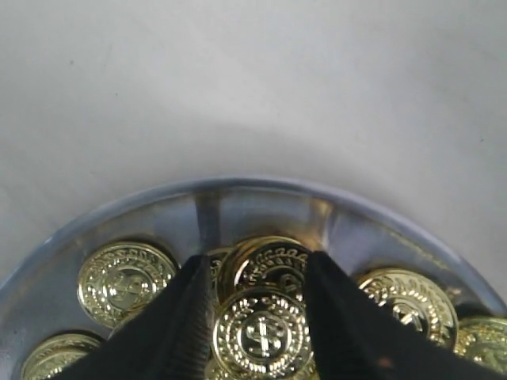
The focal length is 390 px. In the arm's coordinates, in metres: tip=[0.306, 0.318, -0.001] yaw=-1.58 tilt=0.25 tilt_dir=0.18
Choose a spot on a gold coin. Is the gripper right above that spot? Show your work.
Gold coin: pixel (416, 301)
Where the gripper would land: (257, 284)
Gap right in the picture: about 0.048 m
Gap up in the picture: about -0.003 m
Picture right, in the arm's axes = (cos(yaw), sin(yaw)) = (cos(-1.58), sin(-1.58)) = (-0.009, -1.000)
Picture up, in the arm's axes = (-sin(yaw), cos(yaw)) = (1.000, -0.009)
Move = gap right * picture right + gap up * picture up = 0.048 * (-0.009, -1.000) + (-0.003) * (1.000, -0.009) = (-0.003, -0.048) m
New position = tip + move = (0.306, 0.318) + (-0.003, -0.048) = (0.303, 0.270) m
Length of the move = sqrt((-0.003)^2 + (-0.048)^2) = 0.048 m
Lined up (within 0.02 m)? 0.048 >= 0.02, so no
